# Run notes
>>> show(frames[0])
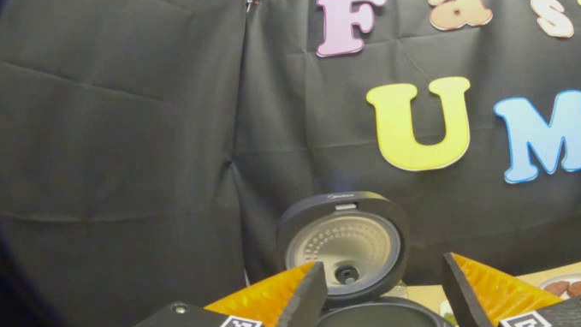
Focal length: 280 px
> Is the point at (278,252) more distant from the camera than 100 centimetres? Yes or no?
No.
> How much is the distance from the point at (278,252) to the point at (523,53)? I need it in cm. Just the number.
101.2
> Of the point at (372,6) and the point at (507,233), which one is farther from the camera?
point at (372,6)
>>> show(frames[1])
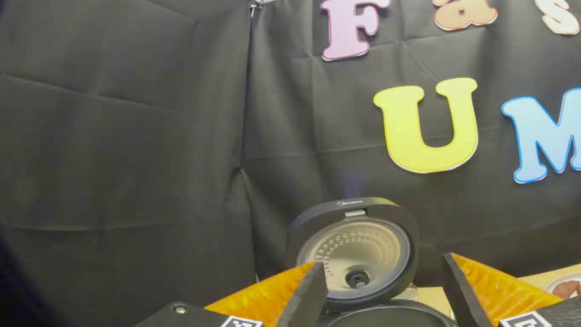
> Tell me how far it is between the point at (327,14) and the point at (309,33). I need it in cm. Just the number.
12.7
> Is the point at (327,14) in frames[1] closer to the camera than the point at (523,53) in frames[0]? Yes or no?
No.
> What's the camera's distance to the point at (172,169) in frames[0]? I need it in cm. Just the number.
83.3
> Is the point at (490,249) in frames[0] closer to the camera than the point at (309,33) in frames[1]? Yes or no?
Yes.
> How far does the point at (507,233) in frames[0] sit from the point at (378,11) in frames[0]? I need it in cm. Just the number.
106.1
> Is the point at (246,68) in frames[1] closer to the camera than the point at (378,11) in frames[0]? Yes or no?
No.
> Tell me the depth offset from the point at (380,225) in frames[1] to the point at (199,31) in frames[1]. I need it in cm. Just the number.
52.3
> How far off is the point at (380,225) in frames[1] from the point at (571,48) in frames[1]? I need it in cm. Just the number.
100.2
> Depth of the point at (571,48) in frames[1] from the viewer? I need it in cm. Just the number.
48.7
